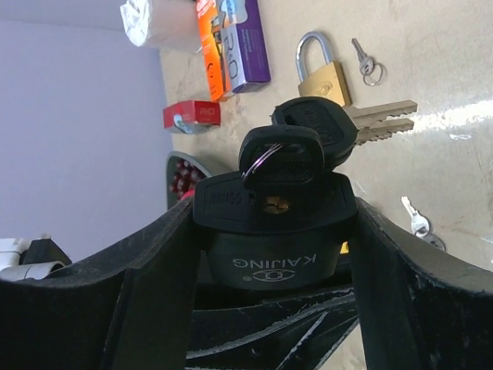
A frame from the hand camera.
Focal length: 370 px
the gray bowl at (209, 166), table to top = 6.3 centimeters
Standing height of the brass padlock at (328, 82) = 1.8 centimeters
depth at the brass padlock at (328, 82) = 39.0 centimeters
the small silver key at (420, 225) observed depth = 33.3 centimeters
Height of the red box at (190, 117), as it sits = 4.6 centimeters
